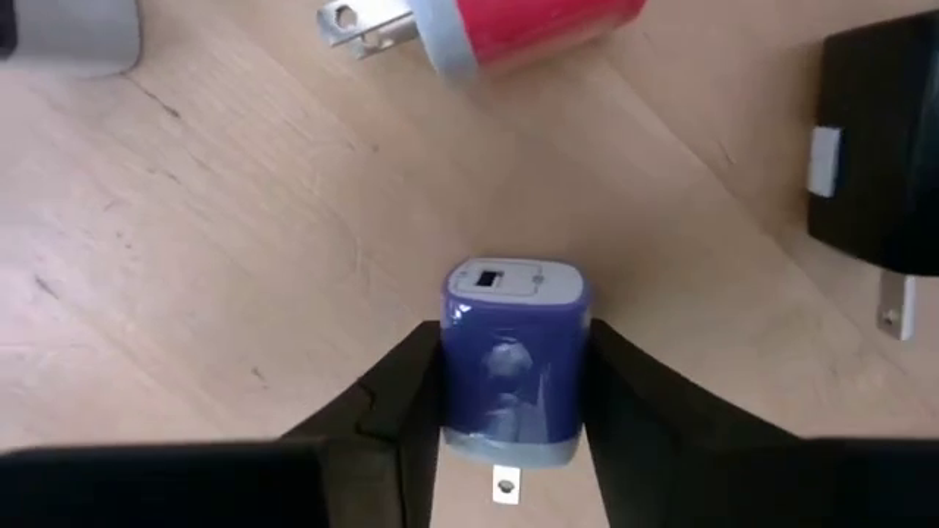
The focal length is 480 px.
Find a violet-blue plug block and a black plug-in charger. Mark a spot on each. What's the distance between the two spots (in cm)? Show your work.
Violet-blue plug block: pixel (517, 301), depth ≈ 8.4 cm
Black plug-in charger: pixel (875, 138), depth ≈ 7.7 cm
Difference across the image ≈ 6.4 cm
Depth difference = 8.4 − 7.7 = 0.7 cm
Straight-line distance = √(difference across the image² + depth difference²) = √(6.4² + 0.7²) = 6.4 cm
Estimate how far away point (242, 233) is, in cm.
11.4
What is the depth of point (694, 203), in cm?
9.9
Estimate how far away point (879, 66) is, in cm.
7.5
